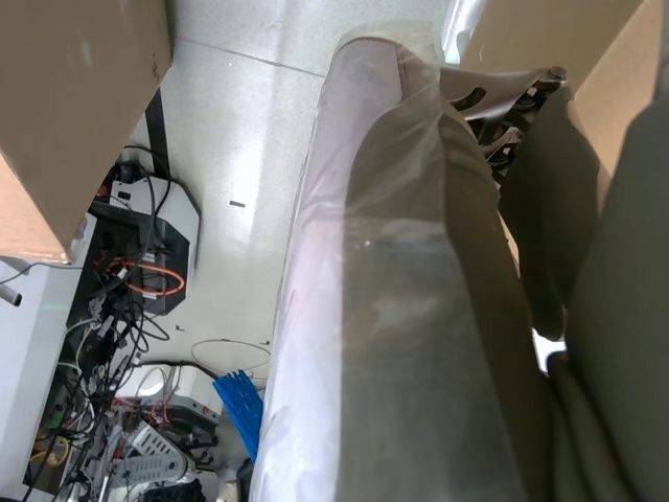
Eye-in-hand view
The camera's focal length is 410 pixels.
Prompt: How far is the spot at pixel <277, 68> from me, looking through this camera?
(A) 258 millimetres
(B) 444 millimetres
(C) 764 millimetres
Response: (C)

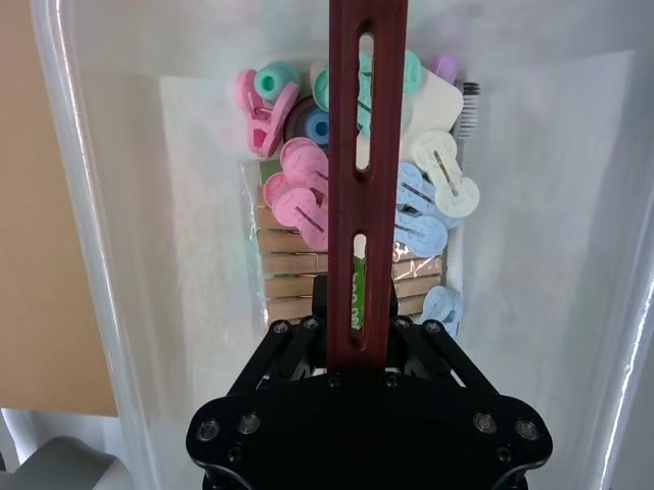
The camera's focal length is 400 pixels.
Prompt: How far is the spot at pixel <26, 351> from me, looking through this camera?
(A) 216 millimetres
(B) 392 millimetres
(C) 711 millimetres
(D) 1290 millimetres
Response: (B)

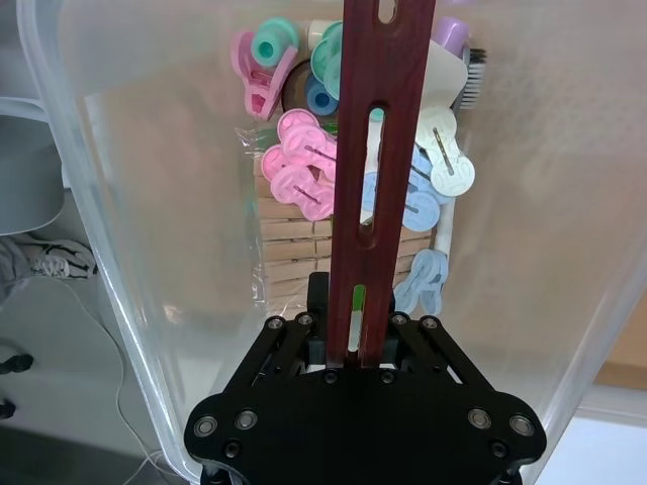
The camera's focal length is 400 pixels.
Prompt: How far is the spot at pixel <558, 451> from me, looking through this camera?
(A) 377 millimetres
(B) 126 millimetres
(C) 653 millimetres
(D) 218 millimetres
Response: (A)

